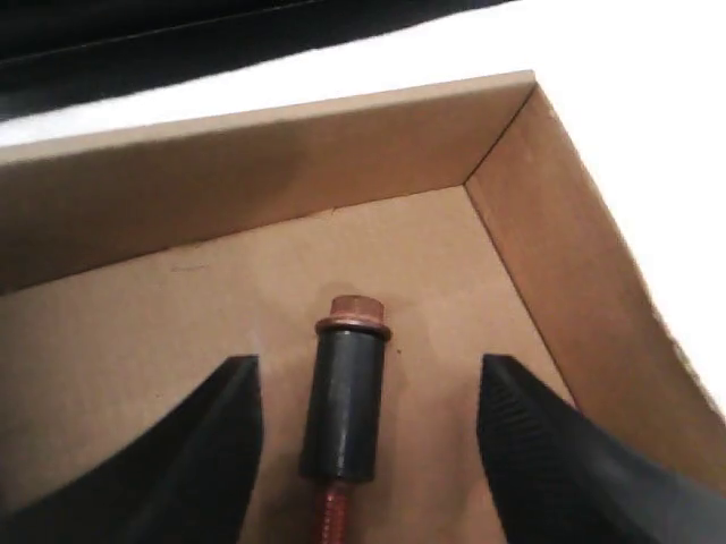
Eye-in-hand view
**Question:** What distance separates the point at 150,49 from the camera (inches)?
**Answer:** 7.8

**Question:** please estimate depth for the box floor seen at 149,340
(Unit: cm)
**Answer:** 15.7

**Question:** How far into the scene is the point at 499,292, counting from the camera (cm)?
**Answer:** 19.6

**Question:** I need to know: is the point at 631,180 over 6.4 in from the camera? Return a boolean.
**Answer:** true

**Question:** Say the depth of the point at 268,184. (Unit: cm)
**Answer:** 15.7

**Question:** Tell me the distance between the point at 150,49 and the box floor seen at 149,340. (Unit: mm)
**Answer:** 105

